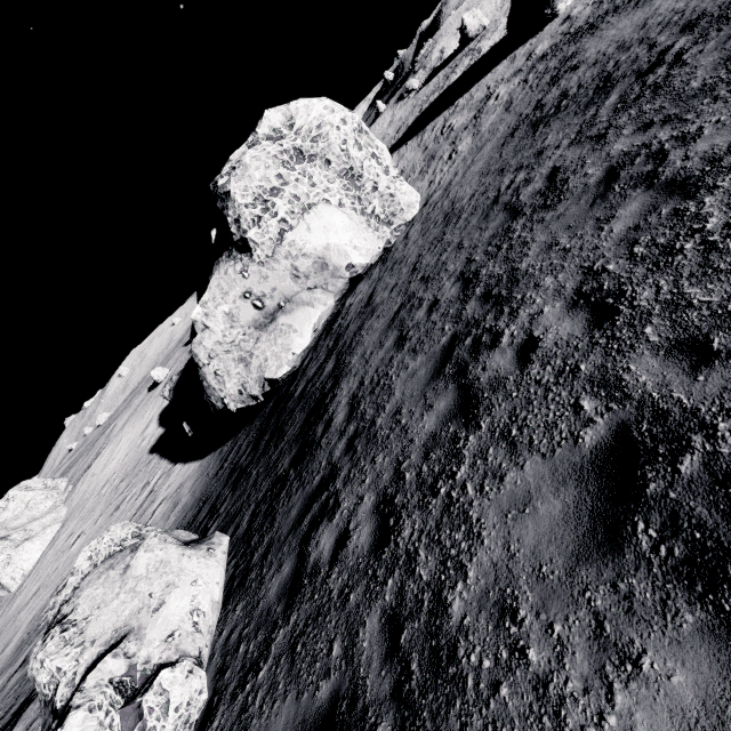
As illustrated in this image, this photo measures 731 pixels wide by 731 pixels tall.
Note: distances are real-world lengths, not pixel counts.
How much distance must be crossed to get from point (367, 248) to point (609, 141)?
8892 millimetres

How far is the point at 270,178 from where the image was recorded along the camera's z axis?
1395 centimetres

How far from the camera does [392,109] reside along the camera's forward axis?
1587 inches

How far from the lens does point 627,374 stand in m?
3.78

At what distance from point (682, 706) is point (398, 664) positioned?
7.85ft

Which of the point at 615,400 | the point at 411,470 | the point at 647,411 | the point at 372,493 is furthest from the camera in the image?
the point at 372,493

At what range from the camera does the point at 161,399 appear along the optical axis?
42.2 metres

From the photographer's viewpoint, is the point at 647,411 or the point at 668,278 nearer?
the point at 647,411

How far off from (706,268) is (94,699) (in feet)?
30.5

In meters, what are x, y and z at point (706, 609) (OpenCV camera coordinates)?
(2.13, 1.52, 2.28)

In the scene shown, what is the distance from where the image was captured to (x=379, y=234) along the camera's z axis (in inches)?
632

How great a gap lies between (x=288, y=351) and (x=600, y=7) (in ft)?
64.5

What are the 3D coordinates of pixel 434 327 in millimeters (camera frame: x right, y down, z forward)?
(1569, -869, 8297)

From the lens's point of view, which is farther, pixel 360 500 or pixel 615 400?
pixel 360 500

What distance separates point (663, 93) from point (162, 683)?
1335 cm

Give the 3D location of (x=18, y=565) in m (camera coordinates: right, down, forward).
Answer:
(-35.09, 20.29, 37.00)

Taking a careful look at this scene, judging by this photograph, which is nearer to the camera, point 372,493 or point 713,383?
point 713,383

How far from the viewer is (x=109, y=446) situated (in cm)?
4544

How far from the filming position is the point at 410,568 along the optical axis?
4.35 meters

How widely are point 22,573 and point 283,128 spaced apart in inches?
1938

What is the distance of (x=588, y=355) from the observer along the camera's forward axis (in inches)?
171

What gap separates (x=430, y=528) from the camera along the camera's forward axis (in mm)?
4523

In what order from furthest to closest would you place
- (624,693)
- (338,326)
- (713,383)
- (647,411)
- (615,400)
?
(338,326), (615,400), (647,411), (713,383), (624,693)
